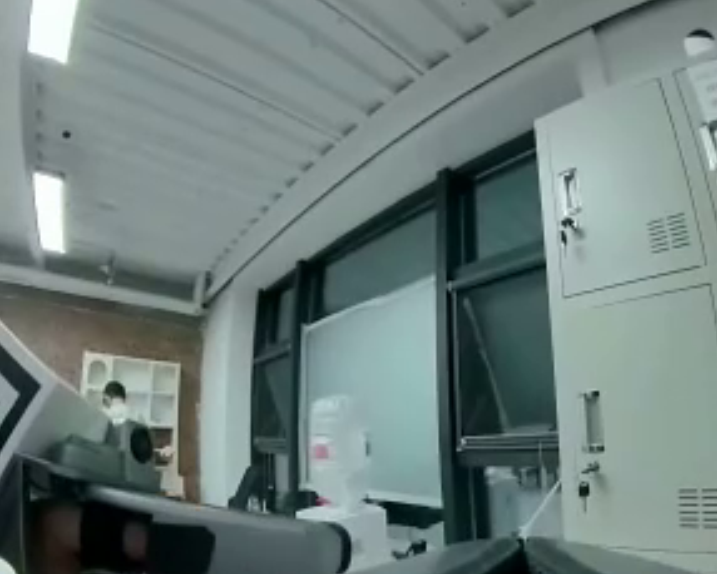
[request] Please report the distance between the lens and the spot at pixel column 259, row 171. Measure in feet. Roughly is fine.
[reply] 10
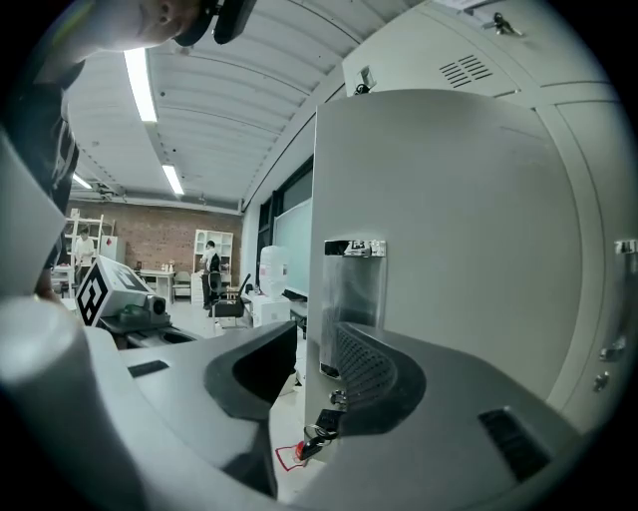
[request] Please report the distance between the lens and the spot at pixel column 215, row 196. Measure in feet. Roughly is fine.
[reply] 12
